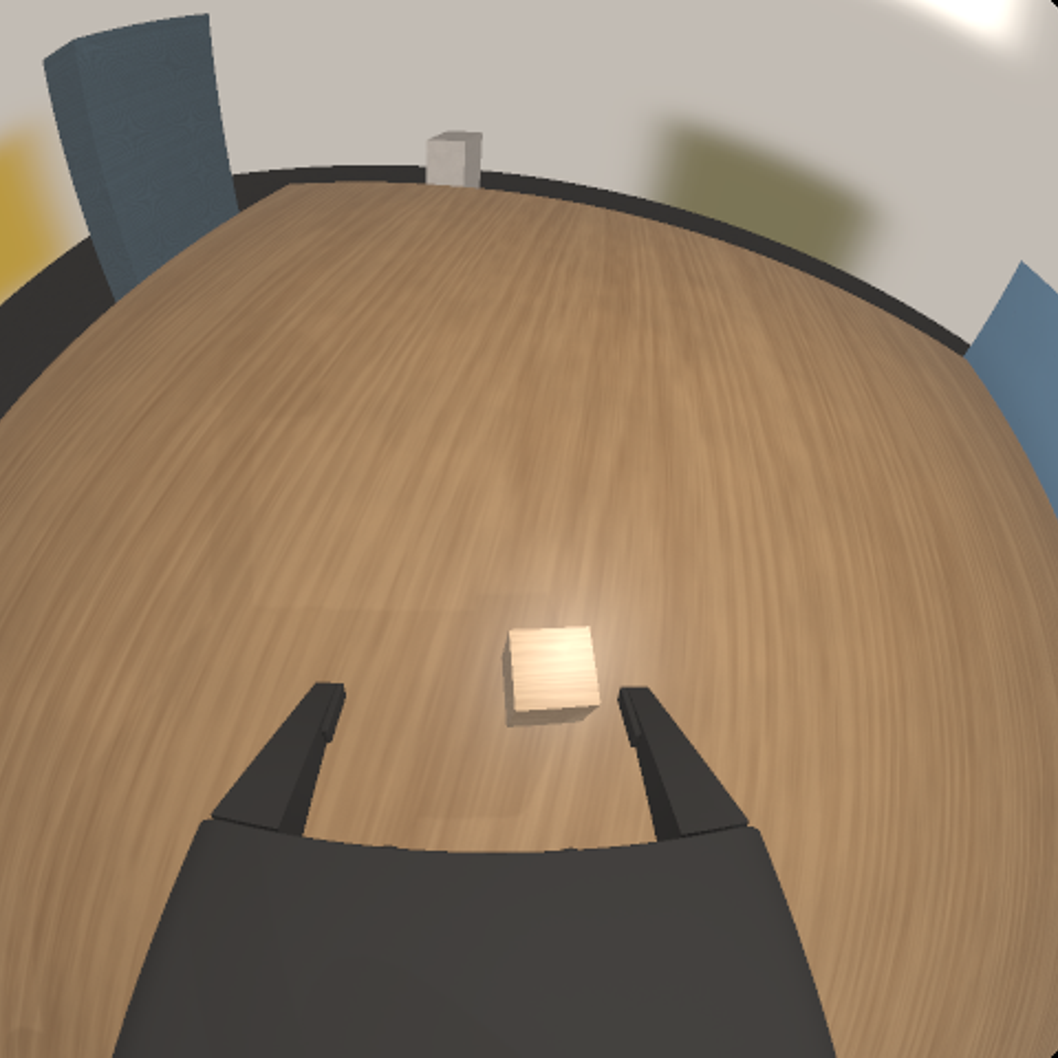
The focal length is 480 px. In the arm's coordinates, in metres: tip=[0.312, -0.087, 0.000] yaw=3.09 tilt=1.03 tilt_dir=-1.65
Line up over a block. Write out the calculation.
Block: pixel (549, 675)
Where the gripper would land if lowered vertically: (475, 726)
Gap right in the picture ≈ 0.024 m
Gap up in the picture ≈ 0.012 m
Picture right, in the arm's axes = (cos(yaw), sin(yaw)) = (cos(3.09), sin(3.09)) = (-0.999, 0.052)
Picture up, in the arm's axes = (-sin(yaw), cos(yaw)) = (-0.052, -0.999)
Move = gap right · picture right + gap up · picture up = 0.024 · (-0.999, 0.052) + 0.012 · (-0.052, -0.999) = (-0.025, -0.011) m
Goal = tip + move = (0.312, -0.087) + (-0.025, -0.011) = (0.287, -0.098) m
Distance to move = √((-0.025)² + (-0.011)²) = 0.027 m
Lined up to begin with (within 0.02 m)? 0.027 ≥ 0.02, so no
